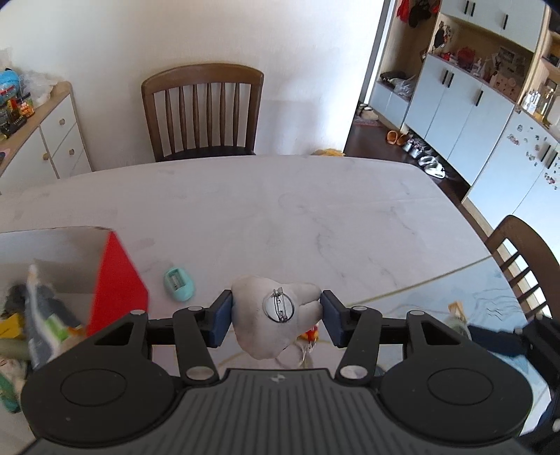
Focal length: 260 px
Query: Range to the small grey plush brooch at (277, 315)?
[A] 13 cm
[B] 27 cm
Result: A
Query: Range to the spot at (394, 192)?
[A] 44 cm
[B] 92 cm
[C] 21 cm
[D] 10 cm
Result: A
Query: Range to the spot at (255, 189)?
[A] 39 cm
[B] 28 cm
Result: A
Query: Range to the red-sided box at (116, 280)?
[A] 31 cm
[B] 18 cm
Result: B
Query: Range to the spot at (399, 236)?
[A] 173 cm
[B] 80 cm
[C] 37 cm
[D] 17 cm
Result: C
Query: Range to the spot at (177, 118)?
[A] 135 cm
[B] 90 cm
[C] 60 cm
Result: B
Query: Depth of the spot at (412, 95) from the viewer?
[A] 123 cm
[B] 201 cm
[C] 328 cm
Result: B
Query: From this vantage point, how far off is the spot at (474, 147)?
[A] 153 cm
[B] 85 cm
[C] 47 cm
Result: A
